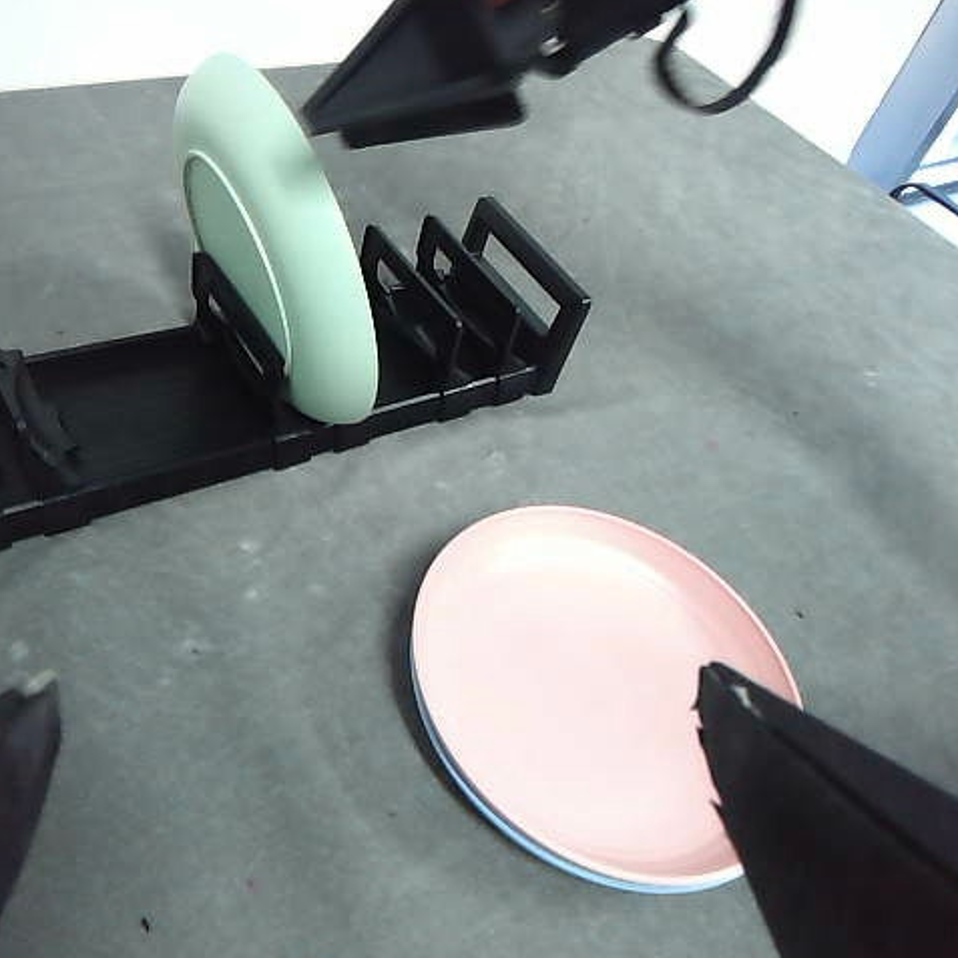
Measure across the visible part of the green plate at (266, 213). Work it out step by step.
Real size ≈ 18.6 cm
Edges: (196, 71), (359, 419)
Size in pixels = √((359 − 196)² + (419 − 71)²) = 384 px
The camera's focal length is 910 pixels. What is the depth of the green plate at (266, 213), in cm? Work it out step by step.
Depth = focal length × real size / size in pixels = 910 × 18.6 / 384 = 44.1 cm
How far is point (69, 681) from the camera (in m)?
0.420
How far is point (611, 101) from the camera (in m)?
0.958
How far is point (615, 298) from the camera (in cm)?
71.8
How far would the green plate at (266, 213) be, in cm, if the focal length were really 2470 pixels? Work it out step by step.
Depth = focal length × real size / size in pixels = 2470 × 18.6 / 384 = 119.6 cm
